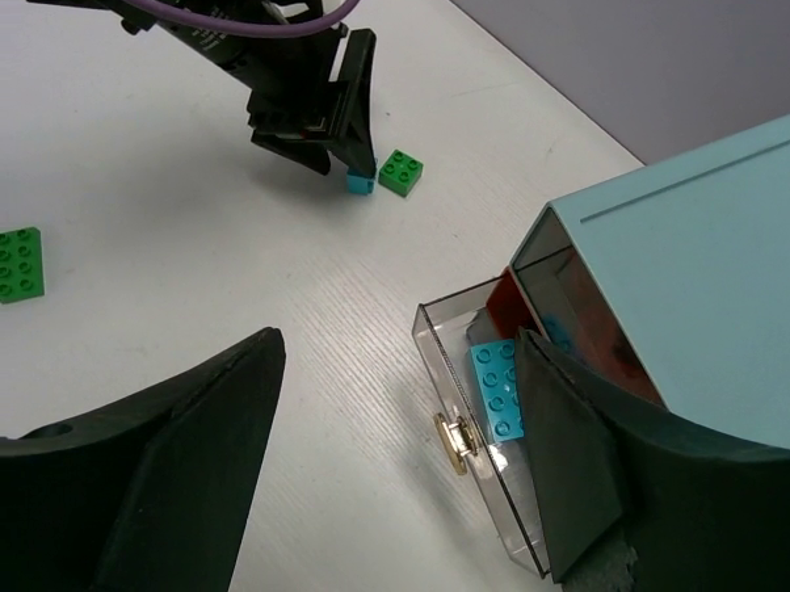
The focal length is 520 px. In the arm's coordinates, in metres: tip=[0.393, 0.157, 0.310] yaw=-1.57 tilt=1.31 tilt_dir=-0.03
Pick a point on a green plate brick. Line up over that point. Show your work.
Green plate brick: at (21, 264)
Spot straight below the gripper: (373, 450)
Error right in the image ~ -0.307 m
Error up in the image ~ 0.143 m
Image right, in the arm's axes = (cos(yaw), sin(yaw)) = (cos(-1.57), sin(-1.57)) = (0.001, -1.000)
Image up, in the arm's axes = (-sin(yaw), cos(yaw)) = (1.000, 0.001)
Move = error right * image right + error up * image up = -0.307 * (0.001, -1.000) + 0.143 * (1.000, 0.001) = (0.143, 0.307) m
Target = tip + move = (0.393, 0.157) + (0.143, 0.307) = (0.536, 0.464) m
Length of the move = sqrt(0.143**2 + 0.307**2) = 0.339 m
Lined up before moving (within 0.02 m)? 0.339 >= 0.02, so no
